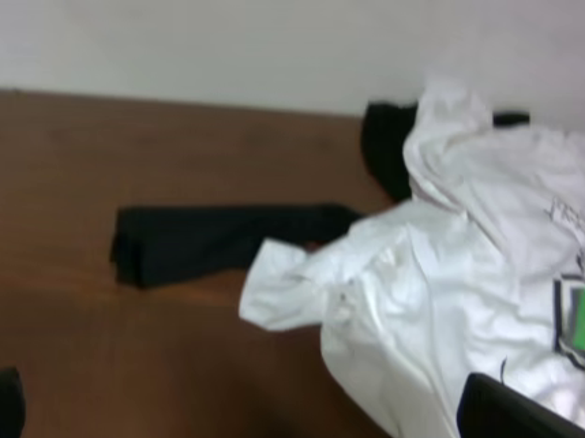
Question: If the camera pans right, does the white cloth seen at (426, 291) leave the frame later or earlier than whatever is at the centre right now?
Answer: later

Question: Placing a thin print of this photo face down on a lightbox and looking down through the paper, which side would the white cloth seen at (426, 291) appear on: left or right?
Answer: left

